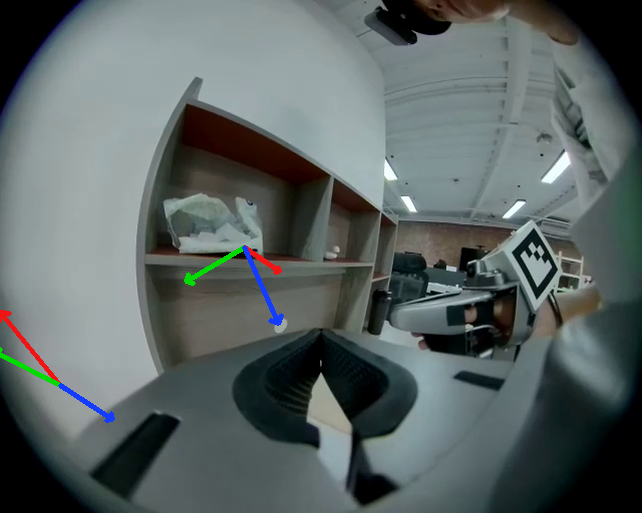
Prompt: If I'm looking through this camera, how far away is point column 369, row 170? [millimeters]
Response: Roughly 719 millimetres

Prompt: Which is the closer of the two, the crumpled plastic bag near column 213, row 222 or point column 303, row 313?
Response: The crumpled plastic bag near column 213, row 222

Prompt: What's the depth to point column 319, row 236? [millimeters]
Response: Roughly 339 millimetres

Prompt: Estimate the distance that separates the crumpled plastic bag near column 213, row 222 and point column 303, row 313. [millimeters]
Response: Roughly 415 millimetres

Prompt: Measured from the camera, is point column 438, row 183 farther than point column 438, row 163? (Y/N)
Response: Y

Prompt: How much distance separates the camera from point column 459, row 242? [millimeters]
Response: Roughly 3706 millimetres

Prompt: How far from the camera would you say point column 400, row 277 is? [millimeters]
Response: Roughly 1225 millimetres

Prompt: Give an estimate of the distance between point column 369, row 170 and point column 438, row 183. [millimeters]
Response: Roughly 3271 millimetres

